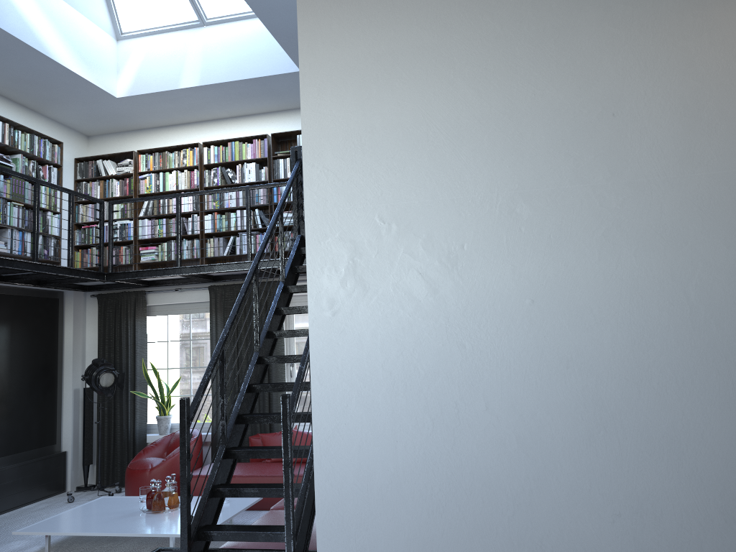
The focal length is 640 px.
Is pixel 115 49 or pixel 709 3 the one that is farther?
pixel 115 49

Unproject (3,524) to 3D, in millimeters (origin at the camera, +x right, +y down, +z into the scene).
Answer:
(-3601, 2709, 6300)

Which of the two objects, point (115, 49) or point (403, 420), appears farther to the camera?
point (115, 49)

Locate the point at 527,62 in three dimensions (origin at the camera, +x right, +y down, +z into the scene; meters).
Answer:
(0.68, -0.80, 2.71)

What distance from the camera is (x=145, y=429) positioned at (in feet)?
25.5

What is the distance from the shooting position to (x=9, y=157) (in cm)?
672

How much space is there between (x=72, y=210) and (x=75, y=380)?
2.44 meters

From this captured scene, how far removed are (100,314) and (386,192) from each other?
6418mm

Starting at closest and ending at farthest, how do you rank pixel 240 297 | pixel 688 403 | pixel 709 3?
pixel 688 403 < pixel 709 3 < pixel 240 297

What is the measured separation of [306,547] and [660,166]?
252 cm

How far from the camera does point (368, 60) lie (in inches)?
113

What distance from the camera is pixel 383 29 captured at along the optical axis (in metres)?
2.87

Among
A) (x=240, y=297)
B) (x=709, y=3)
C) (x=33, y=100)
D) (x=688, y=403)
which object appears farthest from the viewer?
(x=33, y=100)

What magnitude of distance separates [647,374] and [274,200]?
18.6 ft

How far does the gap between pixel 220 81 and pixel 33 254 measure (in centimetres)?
265

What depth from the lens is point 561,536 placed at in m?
2.44

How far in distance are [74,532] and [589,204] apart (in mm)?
4649

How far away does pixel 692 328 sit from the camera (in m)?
2.44

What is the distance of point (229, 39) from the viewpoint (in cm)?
711

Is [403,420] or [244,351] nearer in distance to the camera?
[403,420]

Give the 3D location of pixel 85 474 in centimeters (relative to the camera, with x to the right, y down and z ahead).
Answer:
(-343, 272, 771)

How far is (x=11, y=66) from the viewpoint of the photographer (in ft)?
21.1

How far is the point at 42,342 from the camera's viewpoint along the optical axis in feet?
24.9
